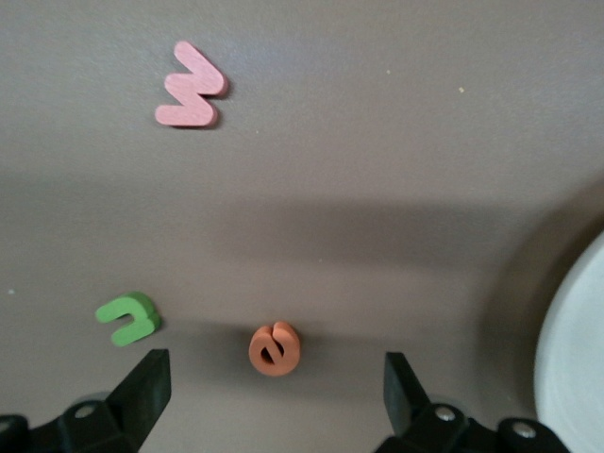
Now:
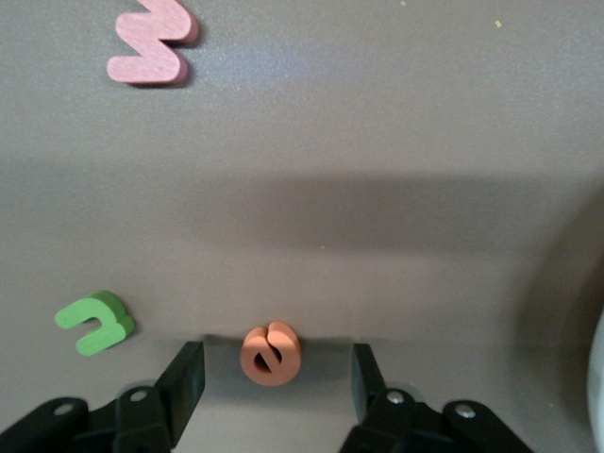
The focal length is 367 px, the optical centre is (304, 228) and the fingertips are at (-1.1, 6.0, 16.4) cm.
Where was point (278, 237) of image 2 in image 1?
[285, 251]
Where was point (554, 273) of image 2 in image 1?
[508, 287]
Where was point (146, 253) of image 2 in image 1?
[175, 261]
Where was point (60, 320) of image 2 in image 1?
[100, 315]
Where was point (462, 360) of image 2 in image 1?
[435, 357]
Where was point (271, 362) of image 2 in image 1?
[275, 356]
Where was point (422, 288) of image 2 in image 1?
[401, 296]
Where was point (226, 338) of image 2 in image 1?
[237, 334]
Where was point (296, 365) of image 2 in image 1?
[296, 358]
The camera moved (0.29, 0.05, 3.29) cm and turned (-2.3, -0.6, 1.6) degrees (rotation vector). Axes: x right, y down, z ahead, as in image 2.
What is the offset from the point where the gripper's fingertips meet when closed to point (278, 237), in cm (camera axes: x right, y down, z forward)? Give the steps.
Match in image 1: (285, 251)
Lens distortion: small
Corrected for the turn = (285, 251) rotated by (2.3, 0.6, -1.6) degrees = (289, 237)
Disparity in x = 289 − 278 = 11 px
Pixels from centre = 289 − 304 = -15 px
Depth = (focal length × move right − pixels from centre × move ahead) ÷ disparity = (367 × 0.29 − (-15) × 3.29) ÷ 11 = (106.43 − (-49.35)) ÷ 11 = 155.78 ÷ 11 = 14.2 cm
Right of the camera = (x − centre x) × depth ÷ focal length = (278 − 304) × 14.2 ÷ 367 = -1.0 cm
Down from the camera = (y − centre y) × depth ÷ focal length = (237 − 228) × 14.2 ÷ 367 = 0.3 cm
Offset = (right, down, depth) − fingertips = (-1.0, 0.3, 14.2) − (-1.1, 6.0, 16.4) = (0.1, -5.7, -2.2) cm
Between the fingers? no
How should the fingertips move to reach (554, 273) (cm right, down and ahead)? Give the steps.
Match in image 1: (508, 287)
Lens distortion: small
Corrected for the turn = (508, 287) rotated by (2.3, 0.6, -1.6) degrees = (513, 267)
Disparity in x = 513 − 554 = -41 px
Pixels from centre = 513 − 304 = 209 px
Depth = (focal length × move right − pixels from centre × move ahead) ÷ disparity = (367 × 0.29 − 209 × 3.29) ÷ (-41) = (106.43 − 687.61) ÷ (-41) = -581.18 ÷ (-41) = 14.2 cm
Right of the camera = (x − centre x) × depth ÷ focal length = (554 − 304) × 14.2 ÷ 367 = 9.7 cm
Down from the camera = (y − centre y) × depth ÷ focal length = (273 − 228) × 14.2 ÷ 367 = 1.7 cm
Offset = (right, down, depth) − fingertips = (9.7, 1.7, 14.2) − (-1.1, 6.0, 16.4) = (10.8, -4.3, -2.2) cm
Between the fingers? no
